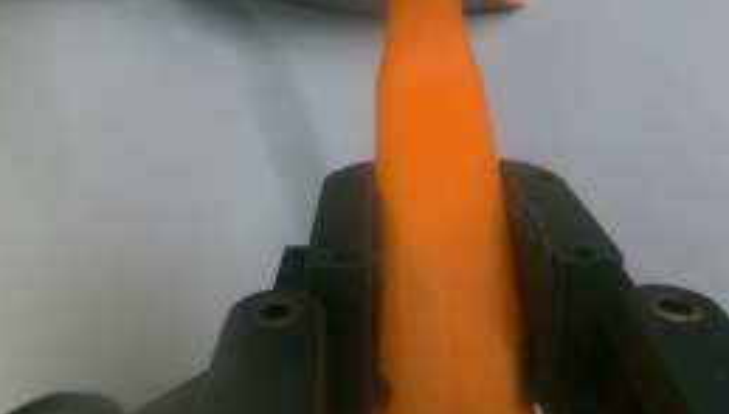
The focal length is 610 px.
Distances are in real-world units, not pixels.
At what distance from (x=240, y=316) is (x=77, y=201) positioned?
0.527 ft

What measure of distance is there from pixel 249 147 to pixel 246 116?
16 mm

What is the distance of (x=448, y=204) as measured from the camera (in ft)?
0.297

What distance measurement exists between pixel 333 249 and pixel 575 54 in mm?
210

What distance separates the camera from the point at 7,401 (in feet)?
0.555

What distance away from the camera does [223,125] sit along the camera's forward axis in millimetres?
230

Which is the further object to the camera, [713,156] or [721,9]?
[721,9]

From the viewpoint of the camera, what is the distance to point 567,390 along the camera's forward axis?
0.078 m

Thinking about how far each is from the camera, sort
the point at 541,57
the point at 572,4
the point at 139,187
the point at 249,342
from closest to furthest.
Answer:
the point at 249,342 → the point at 139,187 → the point at 541,57 → the point at 572,4

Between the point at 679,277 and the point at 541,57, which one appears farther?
the point at 541,57

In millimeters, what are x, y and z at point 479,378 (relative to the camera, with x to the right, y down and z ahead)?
(15, 22, 79)

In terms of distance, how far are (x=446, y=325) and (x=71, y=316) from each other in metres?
0.141

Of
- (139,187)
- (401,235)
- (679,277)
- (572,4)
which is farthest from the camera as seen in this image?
(572,4)

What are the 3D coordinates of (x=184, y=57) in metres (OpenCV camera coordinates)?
(-0.075, -0.062, 0.253)

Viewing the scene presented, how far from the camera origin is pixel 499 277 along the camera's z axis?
87mm

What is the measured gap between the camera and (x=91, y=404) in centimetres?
6.3

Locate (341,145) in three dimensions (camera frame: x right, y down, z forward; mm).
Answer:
(-8, -23, 224)

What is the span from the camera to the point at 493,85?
9.54 inches

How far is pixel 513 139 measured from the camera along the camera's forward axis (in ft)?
0.738

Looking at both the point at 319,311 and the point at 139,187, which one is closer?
the point at 319,311

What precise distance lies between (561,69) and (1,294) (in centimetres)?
21.7

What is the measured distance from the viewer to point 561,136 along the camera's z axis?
22.6 centimetres
